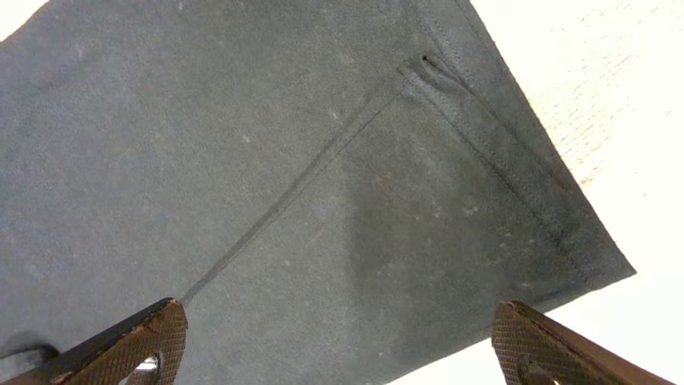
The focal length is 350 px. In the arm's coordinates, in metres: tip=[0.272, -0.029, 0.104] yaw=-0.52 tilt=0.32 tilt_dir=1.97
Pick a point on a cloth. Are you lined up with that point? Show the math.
Cloth: pixel (283, 165)
Where the gripper would land: (389, 207)
Gap right in the image ≈ -0.065 m
Gap up in the image ≈ 0.021 m
Image right, in the arm's axes = (cos(yaw), sin(yaw)) = (cos(-0.52), sin(-0.52)) = (0.868, -0.497)
Image up, in the arm's axes = (-sin(yaw), cos(yaw)) = (0.497, 0.868)
Move = gap right × image right + gap up × image up = -0.065 × (0.868, -0.497) + 0.021 × (0.497, 0.868) = (-0.046, 0.051) m
Goal = tip + move = (0.272, -0.029) + (-0.046, 0.051) = (0.226, 0.022) m
Distance to move = √((-0.046)² + 0.051²) = 0.069 m
Lined up (within 0.02 m)? 0.069 ≥ 0.02, so no
